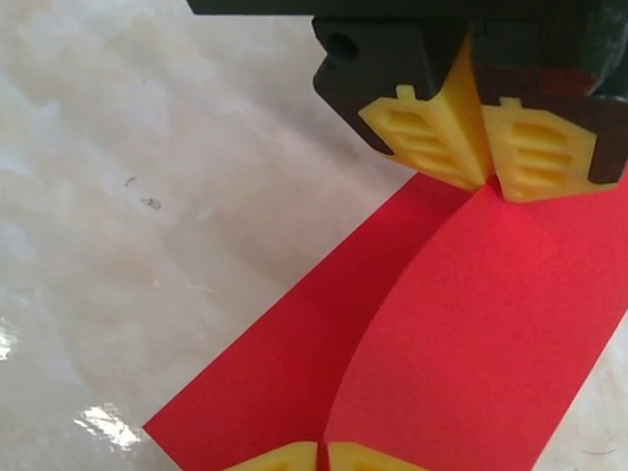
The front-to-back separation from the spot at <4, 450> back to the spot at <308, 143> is 7 cm.
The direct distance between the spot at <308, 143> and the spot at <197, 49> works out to 5 cm.
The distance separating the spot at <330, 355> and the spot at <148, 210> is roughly 7 cm.
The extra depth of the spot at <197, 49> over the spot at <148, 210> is 3 cm.
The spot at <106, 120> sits 17 cm from the camera.
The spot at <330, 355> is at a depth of 16 cm.
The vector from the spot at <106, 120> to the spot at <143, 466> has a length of 11 cm.
